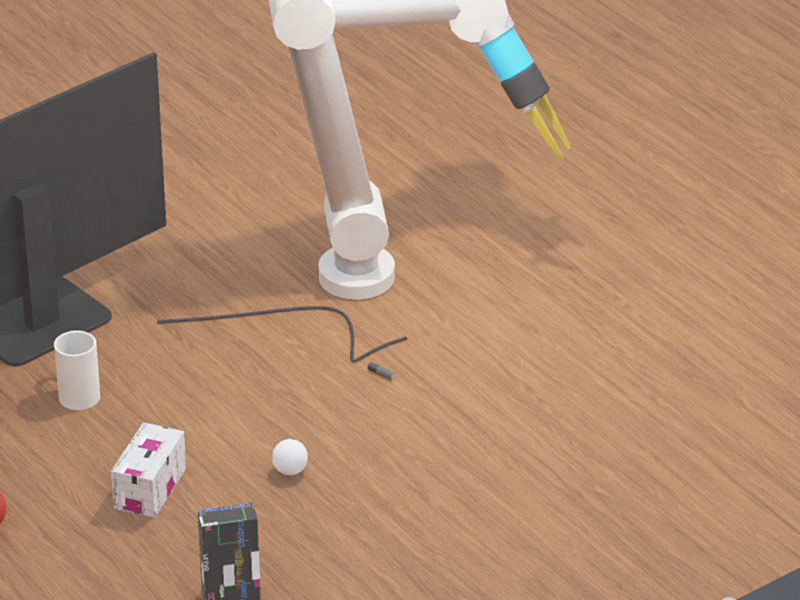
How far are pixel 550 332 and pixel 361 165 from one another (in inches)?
16.95

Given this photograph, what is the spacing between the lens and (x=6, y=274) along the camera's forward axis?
16.375ft

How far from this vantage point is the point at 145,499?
4.662m

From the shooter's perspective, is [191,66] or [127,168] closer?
[127,168]

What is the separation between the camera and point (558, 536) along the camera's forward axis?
4.641 m

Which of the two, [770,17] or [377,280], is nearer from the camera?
[377,280]

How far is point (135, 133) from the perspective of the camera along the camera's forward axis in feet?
16.575

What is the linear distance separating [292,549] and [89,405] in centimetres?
49.7

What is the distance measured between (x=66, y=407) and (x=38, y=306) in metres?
0.222

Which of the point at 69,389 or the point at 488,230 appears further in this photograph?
the point at 488,230

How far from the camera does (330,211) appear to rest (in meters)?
5.104

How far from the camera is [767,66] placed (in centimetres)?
577.6

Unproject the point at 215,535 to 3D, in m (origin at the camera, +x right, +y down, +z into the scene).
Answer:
(-0.275, 0.351, 4.427)

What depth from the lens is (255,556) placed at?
175.90 inches

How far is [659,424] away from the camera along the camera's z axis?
486.9cm

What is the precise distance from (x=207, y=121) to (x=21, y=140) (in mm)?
787

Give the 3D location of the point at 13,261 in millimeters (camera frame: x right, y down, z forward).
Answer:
(-648, -65, 4989)
